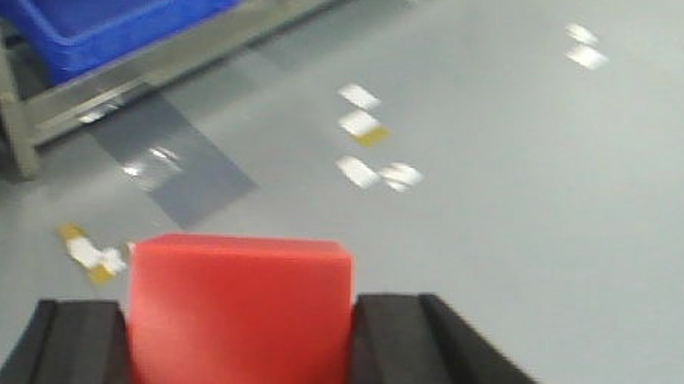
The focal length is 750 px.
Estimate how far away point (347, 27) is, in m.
1.792
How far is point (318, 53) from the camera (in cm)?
170.4
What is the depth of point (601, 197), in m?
1.165
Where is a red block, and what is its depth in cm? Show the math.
Position in the image: (238, 321)
Edge pixels: (132, 355), (347, 362)
Size in the image = √((347 − 132)² + (362 − 355)²) = 215 px
Physical size ≈ 3.2 cm
Distance = focal length × physical size / size in the image = 750 × 3.2 / 215 = 11.2 cm
